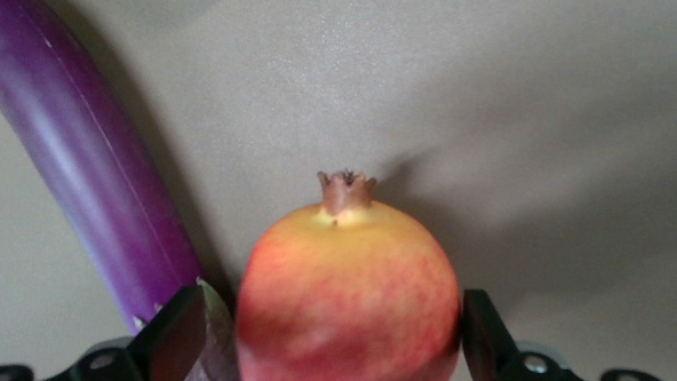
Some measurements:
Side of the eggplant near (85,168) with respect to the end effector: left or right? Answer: left
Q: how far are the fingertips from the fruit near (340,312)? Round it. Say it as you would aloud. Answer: four centimetres
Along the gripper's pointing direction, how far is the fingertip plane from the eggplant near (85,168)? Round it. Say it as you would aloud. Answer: two centimetres
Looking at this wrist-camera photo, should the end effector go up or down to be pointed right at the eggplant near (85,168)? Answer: up
